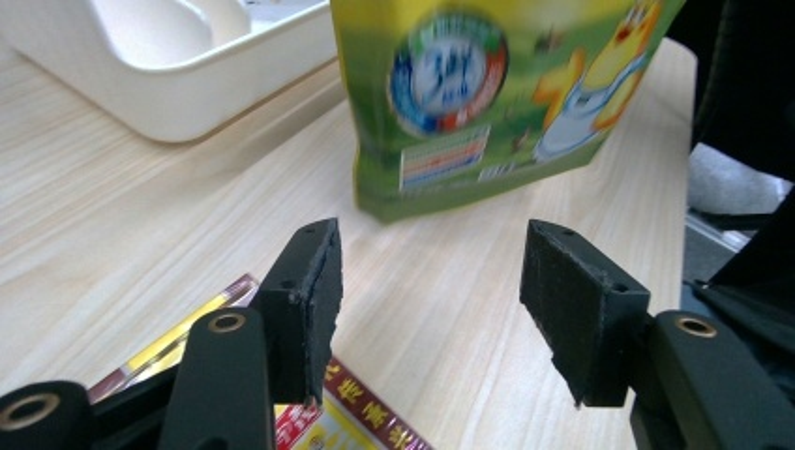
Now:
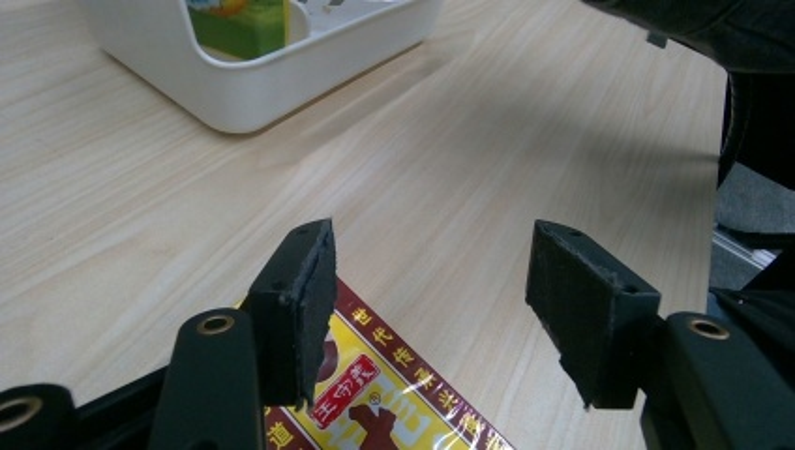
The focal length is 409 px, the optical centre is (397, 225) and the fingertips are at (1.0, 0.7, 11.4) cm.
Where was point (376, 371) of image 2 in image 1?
[318, 411]
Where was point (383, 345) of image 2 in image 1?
[328, 380]
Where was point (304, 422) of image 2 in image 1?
out of view
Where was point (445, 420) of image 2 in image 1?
out of view
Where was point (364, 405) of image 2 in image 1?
out of view
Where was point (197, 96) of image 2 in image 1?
[124, 100]
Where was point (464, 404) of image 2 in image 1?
[418, 441]
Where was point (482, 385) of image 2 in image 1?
[444, 411]
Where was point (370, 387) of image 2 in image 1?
[311, 430]
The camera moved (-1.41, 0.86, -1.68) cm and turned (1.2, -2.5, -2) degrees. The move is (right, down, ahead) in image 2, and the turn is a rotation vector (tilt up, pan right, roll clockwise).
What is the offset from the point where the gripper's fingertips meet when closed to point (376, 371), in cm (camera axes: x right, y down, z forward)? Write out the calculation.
In image 1: (318, 411)
Lens distortion: small
Corrected for the turn = (318, 411) rotated by (-1.2, 2.5, 2) degrees = (329, 417)
Disparity in x = 329 - 376 = -47 px
Pixels from centre = 329 - 397 = -68 px
Depth = (focal length * move right - pixels from centre * move ahead) / disparity = (409 * (-1.41) - (-68) * (-1.68)) / (-47) = (-576.69 - 114.24) / (-47) = -690.93 / (-47) = 14.7 cm
Right of the camera = (x - centre x) * depth / focal length = (376 - 397) * 14.7 / 409 = -0.8 cm
Down from the camera = (y - centre y) * depth / focal length = (371 - 225) * 14.7 / 409 = 5.2 cm
From the fingertips = (right, down, depth) - fingertips = (-0.8, 5.2, 14.7) - (1.0, 0.7, 11.4) = (-1.8, 4.5, 3.3) cm
Would closing now pinch that exact spot? no
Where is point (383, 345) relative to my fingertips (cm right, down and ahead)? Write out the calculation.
In image 1: (328, 380)
Lens distortion: small
Corrected for the turn = (328, 380) rotated by (-1.2, 2.5, 2) degrees = (340, 387)
Disparity in x = 340 - 383 = -43 px
Pixels from centre = 340 - 397 = -57 px
Depth = (focal length * move right - pixels from centre * move ahead) / disparity = (409 * (-1.41) - (-57) * (-1.68)) / (-43) = (-576.69 - 95.76) / (-43) = -672.45 / (-43) = 15.6 cm
Right of the camera = (x - centre x) * depth / focal length = (383 - 397) * 15.6 / 409 = -0.5 cm
Down from the camera = (y - centre y) * depth / focal length = (345 - 225) * 15.6 / 409 = 4.6 cm
From the fingertips = (right, down, depth) - fingertips = (-0.5, 4.6, 15.6) - (1.0, 0.7, 11.4) = (-1.5, 3.9, 4.2) cm
Would closing now pinch that exact spot? no
